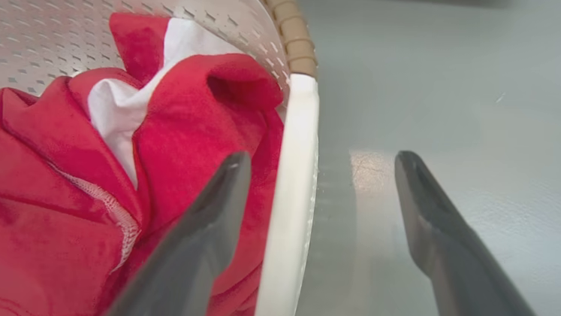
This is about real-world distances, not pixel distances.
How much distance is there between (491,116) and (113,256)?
0.247 meters

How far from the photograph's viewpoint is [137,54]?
0.201m

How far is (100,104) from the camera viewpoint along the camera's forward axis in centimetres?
19.4

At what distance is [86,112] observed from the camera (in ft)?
0.650

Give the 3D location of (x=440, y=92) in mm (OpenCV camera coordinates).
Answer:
(115, -47, 255)

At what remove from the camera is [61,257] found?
0.176 m

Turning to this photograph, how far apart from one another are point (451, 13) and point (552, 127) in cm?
11.2

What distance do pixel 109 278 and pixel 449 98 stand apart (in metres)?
0.232

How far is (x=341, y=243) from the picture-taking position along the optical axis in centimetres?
22.9

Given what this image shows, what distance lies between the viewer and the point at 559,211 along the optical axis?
225 mm

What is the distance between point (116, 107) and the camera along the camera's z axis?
0.193 m

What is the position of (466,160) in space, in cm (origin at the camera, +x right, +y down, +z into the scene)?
(13.0, 0.2, 24.6)

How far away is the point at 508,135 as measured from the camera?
0.799 ft

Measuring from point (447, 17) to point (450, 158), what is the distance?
4.28 inches

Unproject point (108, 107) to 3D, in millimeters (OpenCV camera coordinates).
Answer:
(-83, -25, 193)

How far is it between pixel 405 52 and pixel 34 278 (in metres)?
0.249

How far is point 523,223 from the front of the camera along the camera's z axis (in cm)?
22.9
